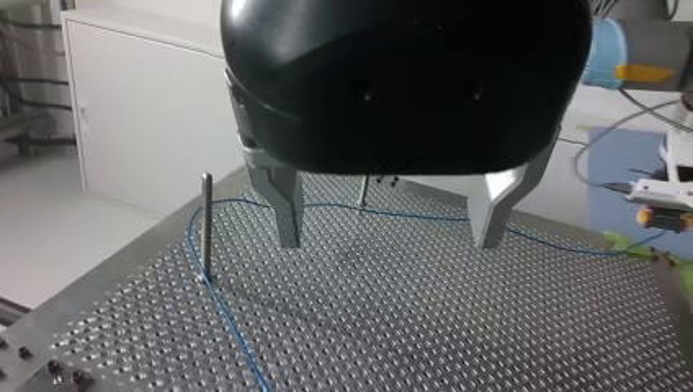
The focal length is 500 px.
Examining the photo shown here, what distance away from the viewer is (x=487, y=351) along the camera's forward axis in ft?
2.060

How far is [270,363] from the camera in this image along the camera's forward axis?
21.79 inches

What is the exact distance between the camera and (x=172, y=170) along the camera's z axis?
1.805 meters

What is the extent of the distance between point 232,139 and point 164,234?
0.982m

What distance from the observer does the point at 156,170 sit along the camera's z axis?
1828 millimetres

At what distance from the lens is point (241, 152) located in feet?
5.505

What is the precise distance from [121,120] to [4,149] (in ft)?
2.395

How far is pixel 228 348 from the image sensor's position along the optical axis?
1.845ft

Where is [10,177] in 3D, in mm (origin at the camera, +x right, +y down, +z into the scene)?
(-1383, -139, 2013)

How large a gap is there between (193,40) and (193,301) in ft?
3.998

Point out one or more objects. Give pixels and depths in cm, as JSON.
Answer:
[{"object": "perforated metal table", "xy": [458, 327], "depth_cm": 65.8}, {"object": "slim smooth steel post", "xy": [206, 229], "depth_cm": 61.7}]

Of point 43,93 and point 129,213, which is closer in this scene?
point 129,213

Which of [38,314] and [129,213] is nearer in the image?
[38,314]

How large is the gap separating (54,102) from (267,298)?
1.918 meters

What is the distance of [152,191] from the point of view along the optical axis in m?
1.878

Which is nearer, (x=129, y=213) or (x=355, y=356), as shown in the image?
(x=355, y=356)

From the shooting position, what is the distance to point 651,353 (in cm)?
67.6

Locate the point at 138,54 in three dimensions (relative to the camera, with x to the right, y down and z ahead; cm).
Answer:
(-69.7, -51.1, 162.5)
